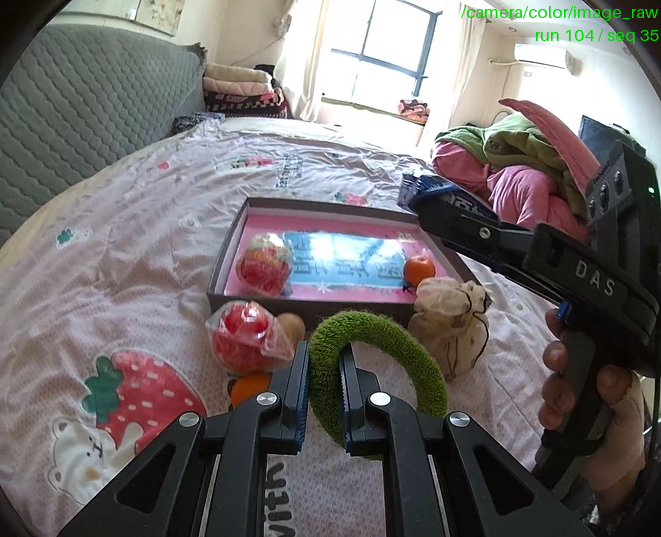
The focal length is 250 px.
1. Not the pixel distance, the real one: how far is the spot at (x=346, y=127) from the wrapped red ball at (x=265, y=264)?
287.2 cm
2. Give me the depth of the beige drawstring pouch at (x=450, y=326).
20.1 cm
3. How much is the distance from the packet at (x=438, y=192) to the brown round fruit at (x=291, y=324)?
14.2 cm
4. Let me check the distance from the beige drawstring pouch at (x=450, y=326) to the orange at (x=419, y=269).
10.1 cm
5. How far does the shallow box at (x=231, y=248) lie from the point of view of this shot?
28.5 cm
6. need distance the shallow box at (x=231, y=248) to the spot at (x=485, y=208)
26.0 cm
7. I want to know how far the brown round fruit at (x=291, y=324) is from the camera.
19.9 cm
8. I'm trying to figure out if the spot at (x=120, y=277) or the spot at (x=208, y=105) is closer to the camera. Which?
the spot at (x=120, y=277)
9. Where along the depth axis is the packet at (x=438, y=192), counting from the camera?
11.9 cm
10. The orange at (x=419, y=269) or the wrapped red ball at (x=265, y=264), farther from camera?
the orange
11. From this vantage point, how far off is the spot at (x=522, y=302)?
33.0 cm
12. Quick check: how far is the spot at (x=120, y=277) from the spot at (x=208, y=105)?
180.4 cm
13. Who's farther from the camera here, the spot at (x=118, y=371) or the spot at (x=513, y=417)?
the spot at (x=513, y=417)
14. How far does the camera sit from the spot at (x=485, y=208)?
12.3 cm
